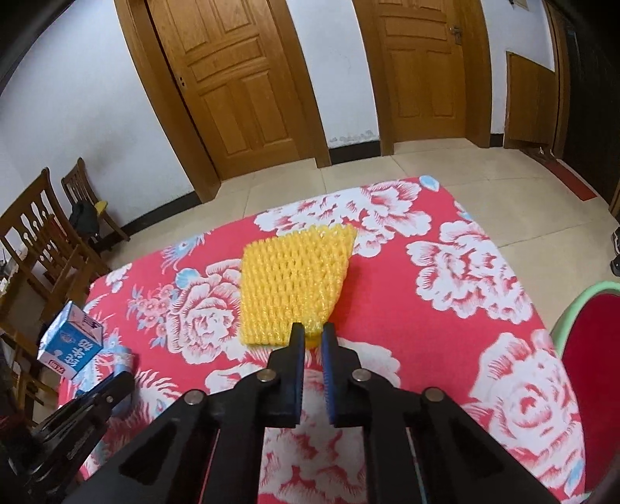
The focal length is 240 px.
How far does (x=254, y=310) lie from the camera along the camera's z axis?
154 mm

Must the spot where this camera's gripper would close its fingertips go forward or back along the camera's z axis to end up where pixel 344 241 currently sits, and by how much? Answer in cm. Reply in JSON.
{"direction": "forward", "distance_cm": 2.5}

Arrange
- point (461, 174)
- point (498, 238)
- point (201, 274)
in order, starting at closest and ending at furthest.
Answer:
point (201, 274) → point (498, 238) → point (461, 174)

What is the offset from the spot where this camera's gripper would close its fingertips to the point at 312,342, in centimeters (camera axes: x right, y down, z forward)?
(0.0, 0.8, 1.2)

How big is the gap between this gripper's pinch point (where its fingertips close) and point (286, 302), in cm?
2.8

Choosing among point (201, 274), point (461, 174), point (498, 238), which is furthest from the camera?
point (461, 174)

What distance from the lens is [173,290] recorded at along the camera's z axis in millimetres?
226

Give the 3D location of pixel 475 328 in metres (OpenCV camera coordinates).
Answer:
(0.111, 0.039, 0.128)

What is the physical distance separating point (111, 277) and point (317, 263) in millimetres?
366

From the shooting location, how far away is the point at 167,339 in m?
0.185

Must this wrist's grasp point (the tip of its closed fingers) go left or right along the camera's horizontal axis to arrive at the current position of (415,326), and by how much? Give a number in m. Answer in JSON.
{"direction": "right", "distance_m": 0.068}

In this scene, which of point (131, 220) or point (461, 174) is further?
point (131, 220)

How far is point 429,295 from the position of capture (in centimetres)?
15.4

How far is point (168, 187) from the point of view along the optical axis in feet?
4.859

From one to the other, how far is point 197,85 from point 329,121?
986 mm

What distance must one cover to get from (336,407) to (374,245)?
0.509ft

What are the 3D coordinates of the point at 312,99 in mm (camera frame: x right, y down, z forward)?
(9, -1003, 1147)

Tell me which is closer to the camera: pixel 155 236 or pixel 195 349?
pixel 195 349

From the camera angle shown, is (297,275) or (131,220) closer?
(297,275)

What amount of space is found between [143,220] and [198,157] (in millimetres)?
752

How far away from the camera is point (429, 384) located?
4.58 inches

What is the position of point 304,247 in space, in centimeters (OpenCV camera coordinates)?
(-0.4, -1.5, 16.2)

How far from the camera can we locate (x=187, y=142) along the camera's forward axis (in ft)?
4.365

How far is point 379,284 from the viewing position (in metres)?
0.172

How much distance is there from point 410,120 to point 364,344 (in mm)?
1872

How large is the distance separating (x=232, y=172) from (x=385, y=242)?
6.021ft

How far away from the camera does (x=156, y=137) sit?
1163mm
